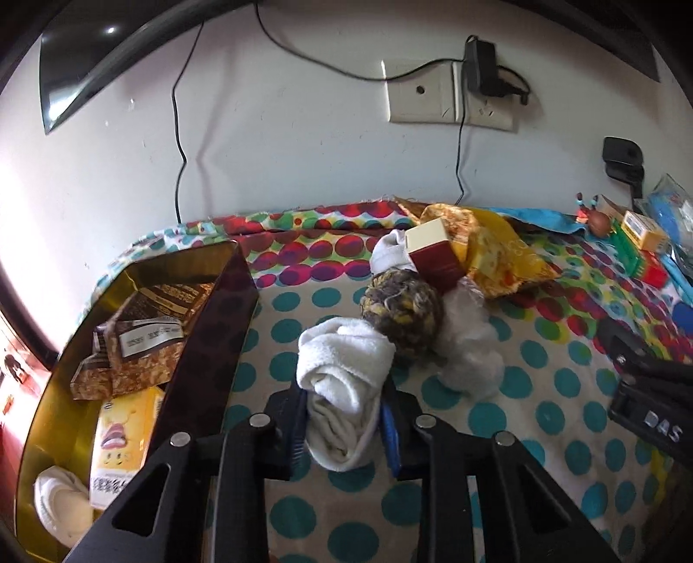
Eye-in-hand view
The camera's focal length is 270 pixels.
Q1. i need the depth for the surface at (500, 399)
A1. Around 13.2 centimetres.

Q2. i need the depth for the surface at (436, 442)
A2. Around 6.4 centimetres.

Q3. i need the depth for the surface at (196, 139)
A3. Around 28.3 centimetres.

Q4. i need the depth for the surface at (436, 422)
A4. Around 7.4 centimetres.

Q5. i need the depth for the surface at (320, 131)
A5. Around 28.3 centimetres.

